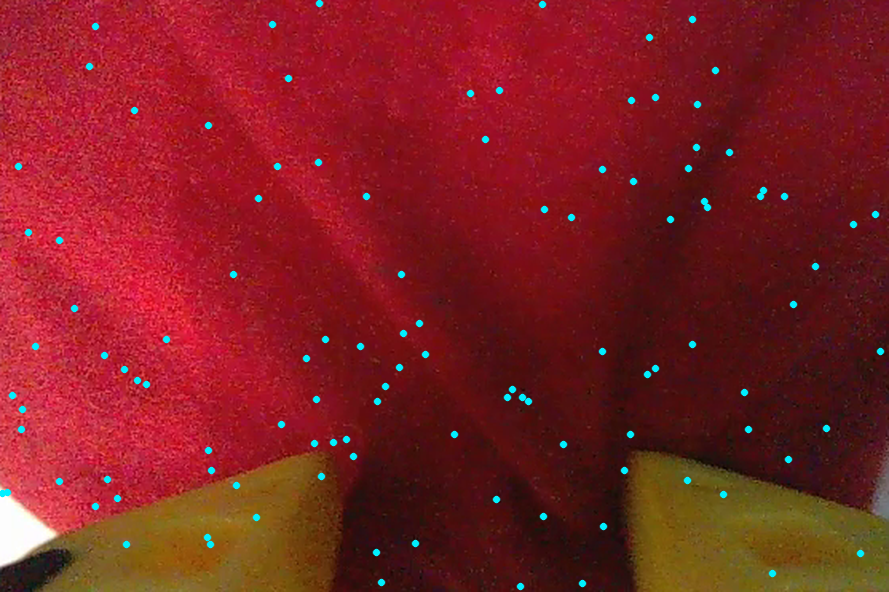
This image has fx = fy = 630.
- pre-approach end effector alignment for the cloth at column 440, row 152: 1 cm left and 5 cm up
